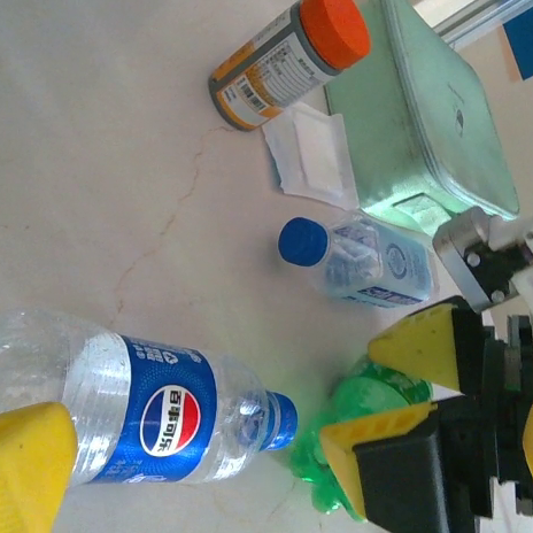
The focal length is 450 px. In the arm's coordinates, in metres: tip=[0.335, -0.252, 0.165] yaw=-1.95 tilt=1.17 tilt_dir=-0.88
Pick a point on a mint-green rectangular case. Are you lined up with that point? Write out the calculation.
Mint-green rectangular case: pixel (440, 109)
Going straight down, the gripper lands at: (89, 453)
Gap right in the picture ~ 0.265 m
Gap up in the picture ~ 0.325 m
Picture right, in the arm's axes = (cos(yaw), sin(yaw)) = (cos(-1.95), sin(-1.95)) = (-0.370, -0.929)
Picture up, in the arm's axes = (-sin(yaw), cos(yaw)) = (0.929, -0.370)
Move = gap right * picture right + gap up * picture up = 0.265 * (-0.370, -0.929) + 0.325 * (0.929, -0.370) = (0.204, -0.366) m
New position = tip + move = (0.335, -0.252) + (0.204, -0.366) = (0.539, -0.618) m
Distance to move = sqrt(0.204**2 + (-0.366)**2) = 0.419 m
Lined up (within 0.02 m)? 0.419 >= 0.02, so no
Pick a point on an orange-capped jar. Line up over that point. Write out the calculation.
Orange-capped jar: pixel (285, 56)
Going straight down, the gripper lands at: (89, 453)
Gap right in the picture ~ 0.066 m
Gap up in the picture ~ 0.234 m
Picture right, in the arm's axes = (cos(yaw), sin(yaw)) = (cos(-1.95), sin(-1.95)) = (-0.370, -0.929)
Picture up, in the arm's axes = (-sin(yaw), cos(yaw)) = (0.929, -0.370)
Move = gap right * picture right + gap up * picture up = 0.066 * (-0.370, -0.929) + 0.234 * (0.929, -0.370) = (0.193, -0.148) m
New position = tip + move = (0.335, -0.252) + (0.193, -0.148) = (0.528, -0.400) m
Distance to move = sqrt(0.193**2 + (-0.148)**2) = 0.243 m
Lined up before the move (within 0.02 m)? 0.243 >= 0.02, so no
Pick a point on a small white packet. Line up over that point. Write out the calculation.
Small white packet: pixel (308, 154)
Going straight down, the gripper lands at: (89, 453)
Gap right in the picture ~ 0.163 m
Gap up in the picture ~ 0.253 m
Picture right, in the arm's axes = (cos(yaw), sin(yaw)) = (cos(-1.95), sin(-1.95)) = (-0.370, -0.929)
Picture up, in the arm's axes = (-sin(yaw), cos(yaw)) = (0.929, -0.370)
Move = gap right * picture right + gap up * picture up = 0.163 * (-0.370, -0.929) + 0.253 * (0.929, -0.370) = (0.175, -0.245) m
New position = tip + move = (0.335, -0.252) + (0.175, -0.245) = (0.510, -0.497) m
Distance to move = sqrt(0.175**2 + (-0.245)**2) = 0.301 m
Lined up before the move (within 0.02 m)? 0.301 >= 0.02, so no
